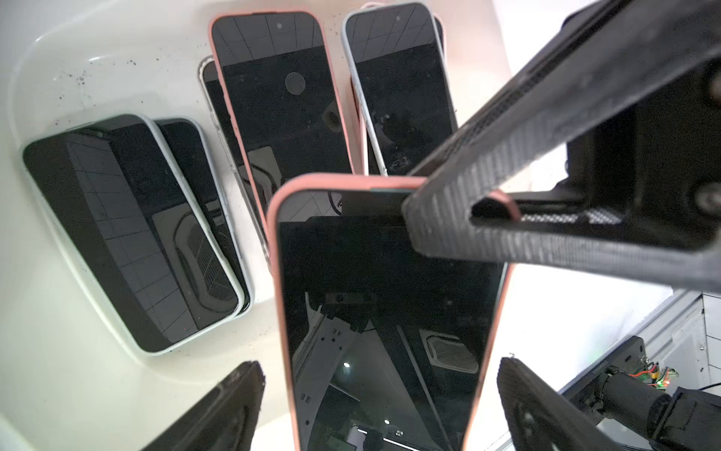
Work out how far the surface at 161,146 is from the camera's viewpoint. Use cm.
17.0 cm.
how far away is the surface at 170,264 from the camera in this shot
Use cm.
17.7 cm.
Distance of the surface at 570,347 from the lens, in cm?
36.2 cm.
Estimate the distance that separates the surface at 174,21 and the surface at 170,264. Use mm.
162 mm.
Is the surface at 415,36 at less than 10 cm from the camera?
No.
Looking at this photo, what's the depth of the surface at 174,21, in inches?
7.1 in.
